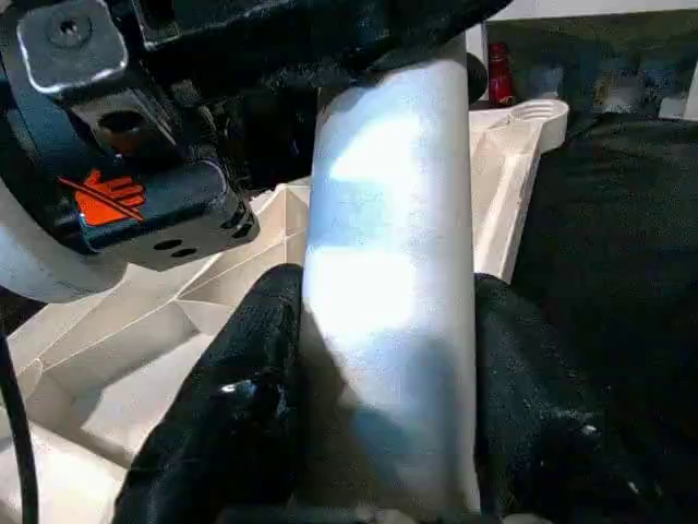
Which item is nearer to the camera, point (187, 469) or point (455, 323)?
point (187, 469)

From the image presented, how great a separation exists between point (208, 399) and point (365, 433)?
0.031 meters

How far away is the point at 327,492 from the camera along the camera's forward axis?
0.081m

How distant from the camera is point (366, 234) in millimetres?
88

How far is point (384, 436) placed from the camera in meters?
0.079

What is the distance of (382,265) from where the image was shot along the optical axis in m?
0.085

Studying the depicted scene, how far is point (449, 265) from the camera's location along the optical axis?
0.286 ft

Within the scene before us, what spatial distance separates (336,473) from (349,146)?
0.067 m

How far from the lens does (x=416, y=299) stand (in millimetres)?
83

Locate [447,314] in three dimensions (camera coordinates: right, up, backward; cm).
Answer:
(1.9, -1.0, -8.4)

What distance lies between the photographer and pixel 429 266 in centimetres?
8.5

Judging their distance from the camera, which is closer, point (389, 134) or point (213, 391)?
point (213, 391)

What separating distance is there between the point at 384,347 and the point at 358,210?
2.9 centimetres

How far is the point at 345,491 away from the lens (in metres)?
0.079

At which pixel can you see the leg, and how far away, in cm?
[393, 274], 8.5 cm

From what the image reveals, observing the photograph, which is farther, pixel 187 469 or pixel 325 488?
pixel 325 488

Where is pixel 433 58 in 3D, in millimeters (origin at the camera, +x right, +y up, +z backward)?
(19, 47, -96)
